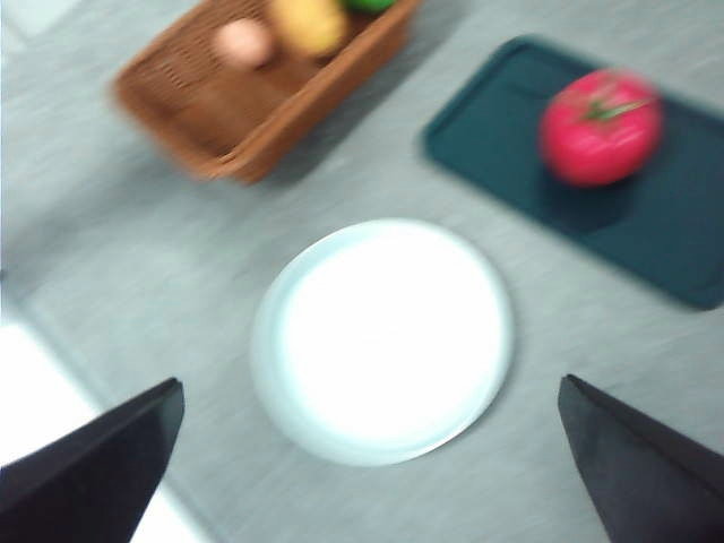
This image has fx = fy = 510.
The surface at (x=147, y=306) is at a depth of 44.8 cm.
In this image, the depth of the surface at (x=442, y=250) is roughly 39.7 cm.
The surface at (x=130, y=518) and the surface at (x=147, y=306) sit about 37.7 cm from each other.
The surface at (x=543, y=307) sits 37.2 cm from the camera.
